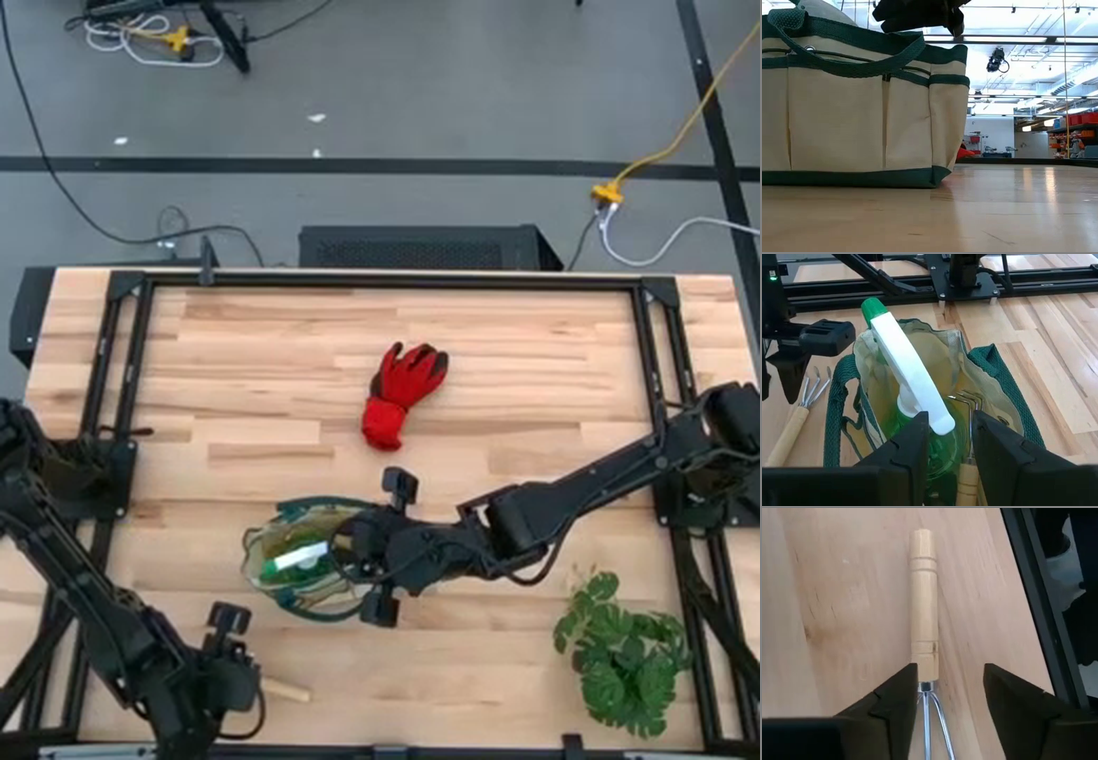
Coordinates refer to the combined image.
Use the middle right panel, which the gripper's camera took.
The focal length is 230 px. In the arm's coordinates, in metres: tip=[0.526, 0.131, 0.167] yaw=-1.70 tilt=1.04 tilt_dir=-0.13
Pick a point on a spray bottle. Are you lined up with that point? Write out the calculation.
Spray bottle: pixel (917, 405)
Where the gripper would land if lowered straight down: (948, 438)
Offset right in the picture ≈ -0.018 m
Offset up in the picture ≈ 0.019 m
Picture right, in the arm's axes = (cos(yaw), sin(yaw)) = (cos(-1.70), sin(-1.70)) = (-0.129, -0.992)
Picture up, in the arm's axes = (-sin(yaw), cos(yaw)) = (0.992, -0.129)
Move = offset right × picture right + offset up × picture up = -0.018 × (-0.129, -0.992) + 0.019 × (0.992, -0.129) = (0.021, 0.015) m
Goal = tip + move = (0.526, 0.131) + (0.021, 0.015) = (0.547, 0.146) m
Length of the move = √(0.021² + 0.015²) = 0.026 m
Lined up (within 0.02 m)? 0.026 ≥ 0.02, so no
